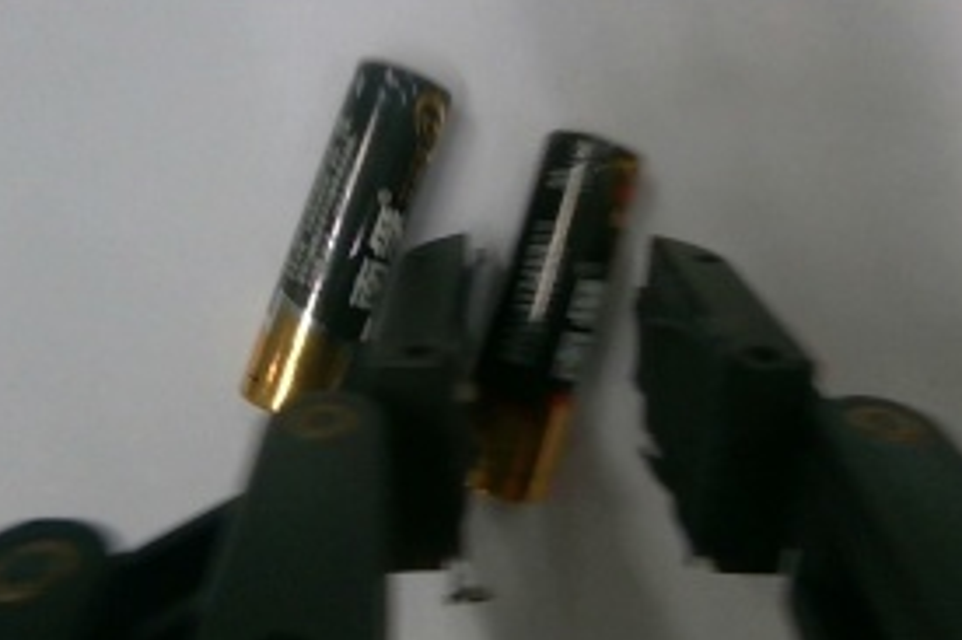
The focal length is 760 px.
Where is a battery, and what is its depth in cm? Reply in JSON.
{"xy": [397, 103], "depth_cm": 10.2}
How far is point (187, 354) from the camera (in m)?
0.114
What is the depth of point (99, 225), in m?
0.114
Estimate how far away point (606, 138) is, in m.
0.114
